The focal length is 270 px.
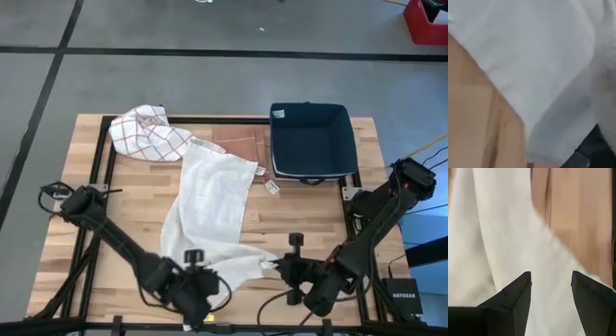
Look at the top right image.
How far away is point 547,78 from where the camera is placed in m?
0.267

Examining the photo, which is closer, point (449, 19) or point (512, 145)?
point (512, 145)

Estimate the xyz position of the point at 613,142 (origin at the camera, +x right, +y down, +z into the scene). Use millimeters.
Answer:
(24, 17, 77)

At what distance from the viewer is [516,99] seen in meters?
0.263

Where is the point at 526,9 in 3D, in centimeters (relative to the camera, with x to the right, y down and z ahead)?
(-0.4, -8.1, 30.3)

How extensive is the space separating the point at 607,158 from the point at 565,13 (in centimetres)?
23.6

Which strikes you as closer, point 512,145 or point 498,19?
point 512,145

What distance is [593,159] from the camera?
6.8 cm

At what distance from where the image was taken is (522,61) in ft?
0.918

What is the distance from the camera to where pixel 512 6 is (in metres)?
0.308

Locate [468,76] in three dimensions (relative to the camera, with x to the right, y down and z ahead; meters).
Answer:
(-0.057, -0.007, 0.274)

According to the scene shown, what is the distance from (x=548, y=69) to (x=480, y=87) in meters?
0.066

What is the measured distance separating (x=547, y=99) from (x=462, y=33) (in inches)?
4.44

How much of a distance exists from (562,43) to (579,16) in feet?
0.108

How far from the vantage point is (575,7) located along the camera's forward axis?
286mm

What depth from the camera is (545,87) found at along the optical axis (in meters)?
0.263

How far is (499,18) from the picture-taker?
0.997 ft

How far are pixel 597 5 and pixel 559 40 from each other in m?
0.073

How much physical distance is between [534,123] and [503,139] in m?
0.029

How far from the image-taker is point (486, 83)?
0.892ft
